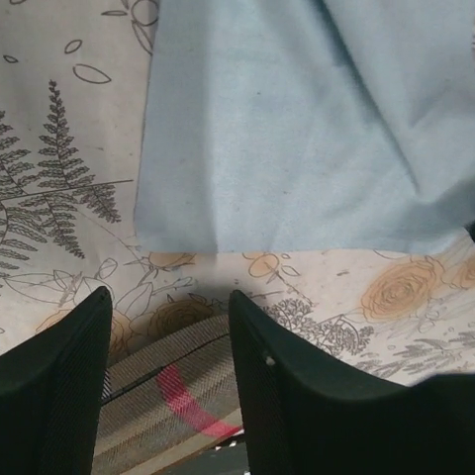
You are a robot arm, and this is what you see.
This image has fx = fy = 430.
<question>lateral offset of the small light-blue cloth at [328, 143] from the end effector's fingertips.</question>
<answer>About 0.052 m to the right, I think.</answer>
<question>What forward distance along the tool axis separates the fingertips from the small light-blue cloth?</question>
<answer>I'd say 0.034 m.</answer>
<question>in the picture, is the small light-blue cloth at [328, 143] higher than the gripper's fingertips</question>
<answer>Yes.</answer>
